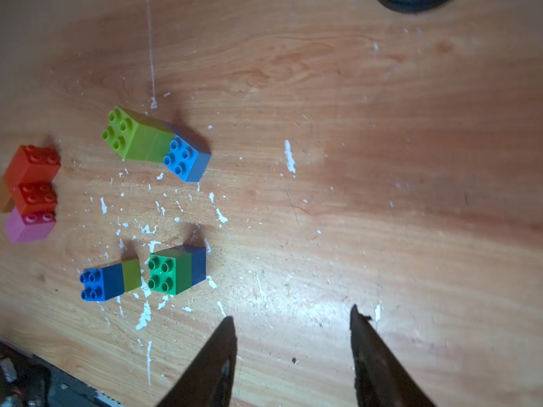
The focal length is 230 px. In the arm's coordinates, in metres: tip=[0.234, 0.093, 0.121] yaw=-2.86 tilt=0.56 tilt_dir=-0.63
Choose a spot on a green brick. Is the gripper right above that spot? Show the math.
Green brick: pixel (169, 262)
Spot straight below the gripper: (340, 256)
Offset right in the picture ~ -0.156 m
Offset up in the picture ~ -0.010 m
Picture right, in the arm's axes = (cos(yaw), sin(yaw)) = (cos(-2.86), sin(-2.86)) = (-0.961, -0.278)
Picture up, in the arm's axes = (-sin(yaw), cos(yaw)) = (0.278, -0.961)
Move = offset right * picture right + offset up * picture up = -0.156 * (-0.961, -0.278) + (-0.010) * (0.278, -0.961) = (0.147, 0.053) m
Target = tip + move = (0.234, 0.093) + (0.147, 0.053) = (0.381, 0.146) m
Length of the move = sqrt(0.147**2 + 0.053**2) = 0.156 m
Lined up (within 0.02 m)? 0.156 >= 0.02, so no
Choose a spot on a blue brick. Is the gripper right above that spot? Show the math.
Blue brick: pixel (101, 280)
Spot straight below the gripper: (340, 256)
Offset right in the picture ~ -0.248 m
Offset up in the picture ~ -0.038 m
Picture right, in the arm's axes = (cos(yaw), sin(yaw)) = (cos(-2.86), sin(-2.86)) = (-0.961, -0.278)
Picture up, in the arm's axes = (-sin(yaw), cos(yaw)) = (0.278, -0.961)
Move = offset right * picture right + offset up * picture up = -0.248 * (-0.961, -0.278) + (-0.038) * (0.278, -0.961) = (0.228, 0.105) m
Target = tip + move = (0.234, 0.093) + (0.228, 0.105) = (0.462, 0.198) m
Length of the move = sqrt(0.228**2 + 0.105**2) = 0.251 m
Lined up (within 0.02 m)? 0.251 >= 0.02, so no
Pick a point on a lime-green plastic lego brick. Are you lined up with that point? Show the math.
Lime-green plastic lego brick: pixel (129, 266)
Spot straight below the gripper: (340, 256)
Offset right in the picture ~ -0.253 m
Offset up in the picture ~ -0.033 m
Picture right, in the arm's axes = (cos(yaw), sin(yaw)) = (cos(-2.86), sin(-2.86)) = (-0.961, -0.278)
Picture up, in the arm's axes = (-sin(yaw), cos(yaw)) = (0.278, -0.961)
Move = offset right * picture right + offset up * picture up = -0.253 * (-0.961, -0.278) + (-0.033) * (0.278, -0.961) = (0.234, 0.102) m
Target = tip + move = (0.234, 0.093) + (0.234, 0.102) = (0.468, 0.195) m
Length of the move = sqrt(0.234**2 + 0.102**2) = 0.255 m
Lined up (within 0.02 m)? 0.255 >= 0.02, so no
